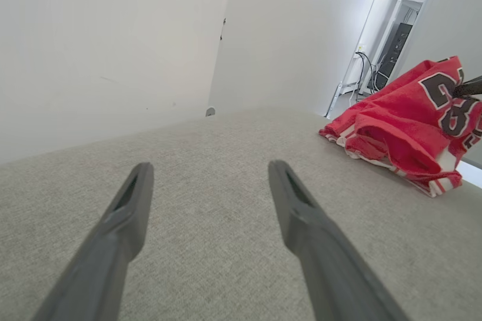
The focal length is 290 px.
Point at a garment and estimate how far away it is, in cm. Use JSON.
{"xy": [411, 129], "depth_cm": 36.0}
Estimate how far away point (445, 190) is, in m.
0.32
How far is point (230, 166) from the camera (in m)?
0.29
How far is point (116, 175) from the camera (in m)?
0.25
